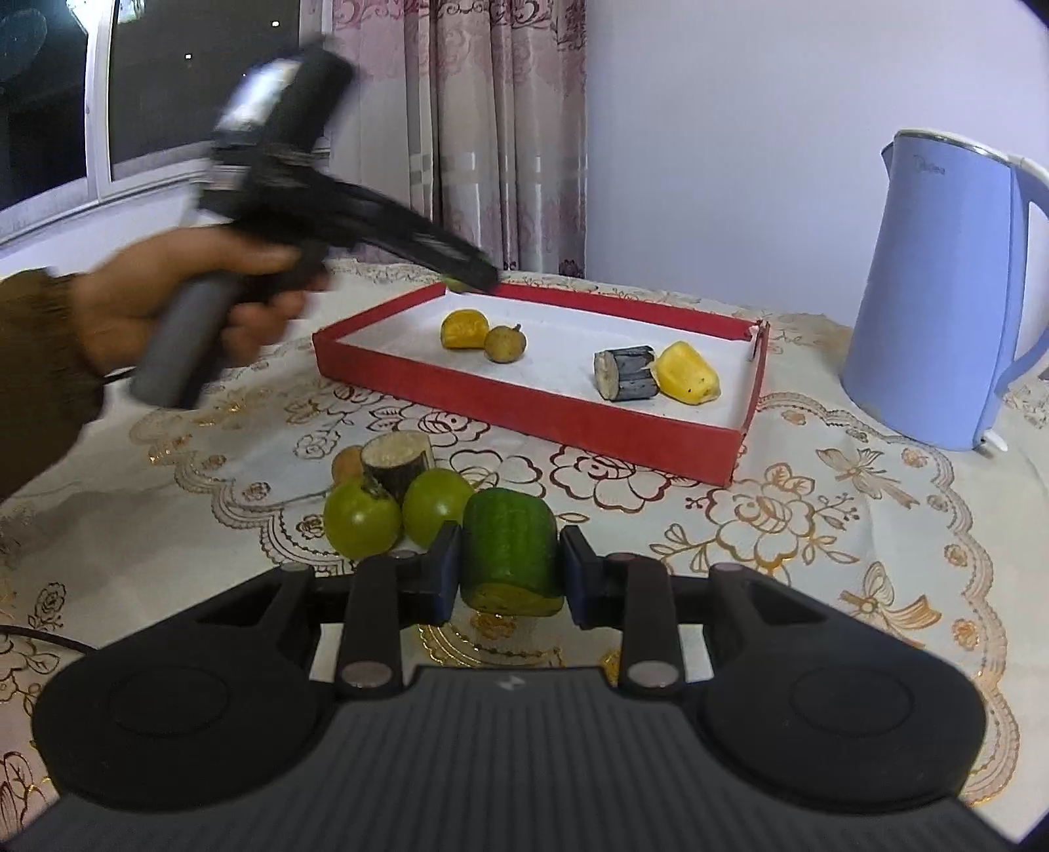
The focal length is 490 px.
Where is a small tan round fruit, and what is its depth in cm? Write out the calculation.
Pixel: (504, 344)
Opposite edges: (484, 345), (525, 342)
Apparent size = √((525 - 484)² + (345 - 342)²) = 41 px
Real size ≈ 3.2 cm
Distance from the camera = focal length · real size / apparent size = 490 · 3.2 / 41 = 38.2 cm
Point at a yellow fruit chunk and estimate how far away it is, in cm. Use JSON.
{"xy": [682, 374], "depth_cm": 31.0}
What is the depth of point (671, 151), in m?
1.019
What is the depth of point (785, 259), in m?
0.899
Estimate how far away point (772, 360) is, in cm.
38.5
